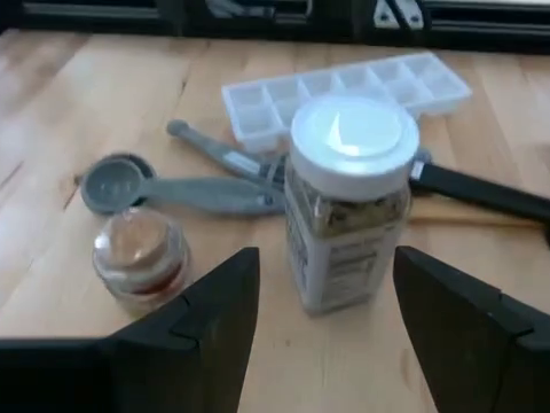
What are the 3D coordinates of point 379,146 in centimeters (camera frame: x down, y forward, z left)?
(-2.0, 12.0, -3.4)

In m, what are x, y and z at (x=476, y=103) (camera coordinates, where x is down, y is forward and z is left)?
(-0.087, 0.304, -0.170)

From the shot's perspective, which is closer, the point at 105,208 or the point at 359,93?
the point at 105,208

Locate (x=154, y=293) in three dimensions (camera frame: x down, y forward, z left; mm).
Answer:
(39, 169, 54)

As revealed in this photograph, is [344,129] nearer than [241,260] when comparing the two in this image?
No

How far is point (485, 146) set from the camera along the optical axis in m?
0.27

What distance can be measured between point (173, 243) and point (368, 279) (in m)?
0.09

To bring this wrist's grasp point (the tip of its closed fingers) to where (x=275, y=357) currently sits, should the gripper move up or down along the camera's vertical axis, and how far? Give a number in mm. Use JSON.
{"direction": "down", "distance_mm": 56}

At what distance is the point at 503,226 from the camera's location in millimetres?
225

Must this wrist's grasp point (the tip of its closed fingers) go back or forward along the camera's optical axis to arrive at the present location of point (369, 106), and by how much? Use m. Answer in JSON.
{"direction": "forward", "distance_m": 0.024}

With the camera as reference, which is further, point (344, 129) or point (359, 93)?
point (359, 93)

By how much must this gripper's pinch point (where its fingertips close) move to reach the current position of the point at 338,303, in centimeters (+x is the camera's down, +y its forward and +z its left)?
(3.1, 7.7, -1.6)

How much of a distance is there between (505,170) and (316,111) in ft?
0.63

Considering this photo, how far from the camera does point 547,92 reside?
31.1 centimetres

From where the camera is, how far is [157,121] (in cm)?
30.5

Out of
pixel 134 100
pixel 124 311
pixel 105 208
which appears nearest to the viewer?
pixel 124 311

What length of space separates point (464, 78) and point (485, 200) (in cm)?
15.9

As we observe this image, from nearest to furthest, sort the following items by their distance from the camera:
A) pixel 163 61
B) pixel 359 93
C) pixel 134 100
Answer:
pixel 359 93 → pixel 134 100 → pixel 163 61

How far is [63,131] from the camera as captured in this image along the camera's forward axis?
301 millimetres

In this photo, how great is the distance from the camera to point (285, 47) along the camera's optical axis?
0.37 metres

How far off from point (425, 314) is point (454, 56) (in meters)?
0.35

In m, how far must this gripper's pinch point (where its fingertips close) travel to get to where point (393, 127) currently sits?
0.05

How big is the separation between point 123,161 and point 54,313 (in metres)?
0.10

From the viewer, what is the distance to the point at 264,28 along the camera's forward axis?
14.69 inches

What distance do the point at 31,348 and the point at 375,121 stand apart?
0.12m

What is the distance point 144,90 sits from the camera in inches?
13.12

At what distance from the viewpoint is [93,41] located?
0.39m
